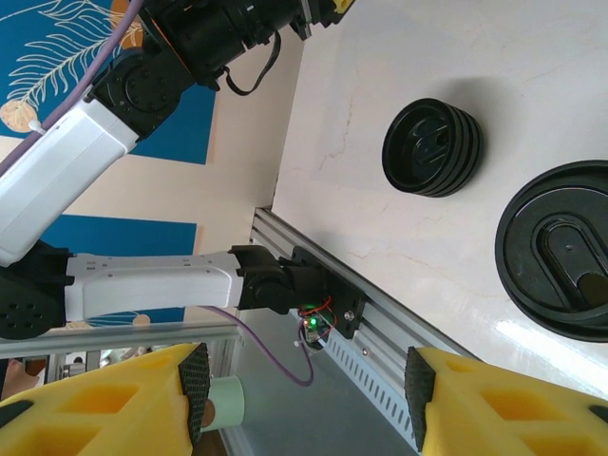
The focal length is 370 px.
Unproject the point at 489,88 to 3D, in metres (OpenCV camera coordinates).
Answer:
(0.179, -0.133, 0.353)

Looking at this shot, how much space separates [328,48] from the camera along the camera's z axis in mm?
616

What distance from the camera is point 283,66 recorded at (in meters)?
0.768

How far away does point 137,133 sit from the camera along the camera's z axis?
0.338m

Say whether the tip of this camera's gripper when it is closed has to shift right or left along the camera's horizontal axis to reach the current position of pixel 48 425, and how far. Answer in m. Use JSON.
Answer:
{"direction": "left", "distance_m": 0.042}

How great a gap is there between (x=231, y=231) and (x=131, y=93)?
1.706 ft

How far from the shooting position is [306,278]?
1.742ft

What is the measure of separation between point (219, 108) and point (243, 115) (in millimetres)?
50

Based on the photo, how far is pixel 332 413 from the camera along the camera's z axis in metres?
0.537

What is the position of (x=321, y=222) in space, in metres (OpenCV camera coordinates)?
(0.031, -0.008, 0.599)

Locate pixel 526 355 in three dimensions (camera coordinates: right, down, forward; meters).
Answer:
(0.187, 0.106, 0.308)

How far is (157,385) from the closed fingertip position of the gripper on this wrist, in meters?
0.038

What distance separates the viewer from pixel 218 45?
33.1 centimetres

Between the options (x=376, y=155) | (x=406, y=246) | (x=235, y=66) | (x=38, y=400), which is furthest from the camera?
(x=235, y=66)

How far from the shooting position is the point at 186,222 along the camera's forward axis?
769 mm

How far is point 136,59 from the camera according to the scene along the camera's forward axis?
31.0 cm

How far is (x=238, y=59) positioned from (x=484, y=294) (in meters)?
0.614

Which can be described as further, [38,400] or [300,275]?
[300,275]

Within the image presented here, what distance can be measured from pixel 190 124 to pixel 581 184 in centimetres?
66.3

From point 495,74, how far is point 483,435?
14.69 inches

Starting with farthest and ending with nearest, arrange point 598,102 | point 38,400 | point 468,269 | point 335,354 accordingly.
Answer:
point 335,354 → point 468,269 → point 598,102 → point 38,400

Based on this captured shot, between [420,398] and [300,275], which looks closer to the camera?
[420,398]

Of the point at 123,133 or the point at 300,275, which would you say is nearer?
the point at 123,133

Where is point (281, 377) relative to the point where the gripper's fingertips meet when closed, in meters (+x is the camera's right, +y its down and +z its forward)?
(-0.039, 0.240, 0.587)

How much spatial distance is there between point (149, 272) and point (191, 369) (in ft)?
1.220

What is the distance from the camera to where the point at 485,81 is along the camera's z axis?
1.169 ft

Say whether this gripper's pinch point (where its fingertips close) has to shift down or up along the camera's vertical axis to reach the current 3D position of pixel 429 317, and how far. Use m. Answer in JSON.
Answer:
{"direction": "down", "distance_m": 0.062}
